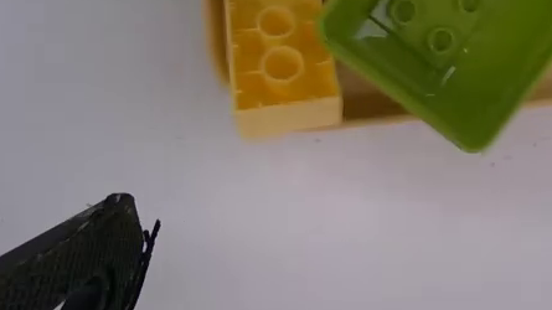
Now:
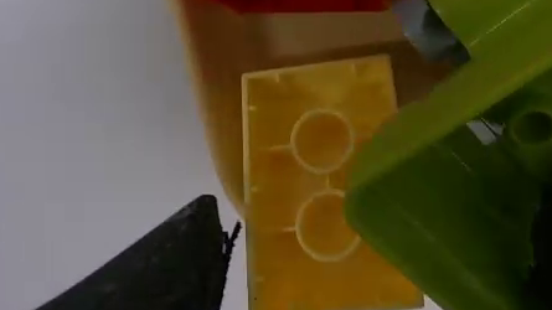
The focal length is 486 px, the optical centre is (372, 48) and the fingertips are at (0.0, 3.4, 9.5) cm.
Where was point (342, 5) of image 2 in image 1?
out of view
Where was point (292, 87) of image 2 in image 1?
[256, 0]
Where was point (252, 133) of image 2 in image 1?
[233, 20]
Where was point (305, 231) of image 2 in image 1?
[267, 68]
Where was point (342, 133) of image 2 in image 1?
[288, 22]
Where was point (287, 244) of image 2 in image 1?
[257, 80]
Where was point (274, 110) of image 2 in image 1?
[249, 9]
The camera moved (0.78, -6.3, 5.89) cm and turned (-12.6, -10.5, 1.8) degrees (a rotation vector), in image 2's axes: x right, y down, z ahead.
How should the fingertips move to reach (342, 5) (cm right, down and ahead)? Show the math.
Match in image 1: out of view, so can't triangulate
Depth ≈ 9.5 cm
Right of the camera = (x − centre x) × depth ÷ focal length = (342 − 372) × 9.5 ÷ 486 = -0.6 cm
Down from the camera = (y − centre y) × depth ÷ focal length = (5 − 48) × 9.5 ÷ 486 = -0.8 cm
Offset = (right, down, depth) − fingertips = (-0.6, -0.8, 9.5) − (0.0, 3.4, 9.5) = (-0.6, -4.2, 0.0) cm
If I closed now, would that point be between the fingertips? no
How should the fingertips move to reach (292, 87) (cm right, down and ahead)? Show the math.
Match in image 1: (256, 0)
Lens distortion: small
With the camera's turn undone = (256, 0) rotated by (12.6, 10.5, -1.8) degrees = (341, -107)
Shift in y = -107 − 87 = -194 px
Pixels from centre = -107 − 48 = -155 px
Depth = (focal length × move down − pixels from centre × move ahead) ÷ shift = (486 × (-6.3) − (-155) × 5.89) ÷ (-194) = (-3061.8 − (-912.95)) ÷ (-194) = -2148.85 ÷ (-194) = 11.1 cm
Right of the camera = (x − centre x) × depth ÷ focal length = (292 − 372) × 11.1 ÷ 486 = -1.8 cm
Down from the camera = (y − centre y) × depth ÷ focal length = (87 − 48) × 11.1 ÷ 486 = 0.9 cm
Offset = (right, down, depth) − fingertips = (-1.8, 0.9, 11.1) − (0.0, 3.4, 9.5) = (-1.8, -2.5, 1.6) cm
If I closed now, would that point be between the fingertips? no
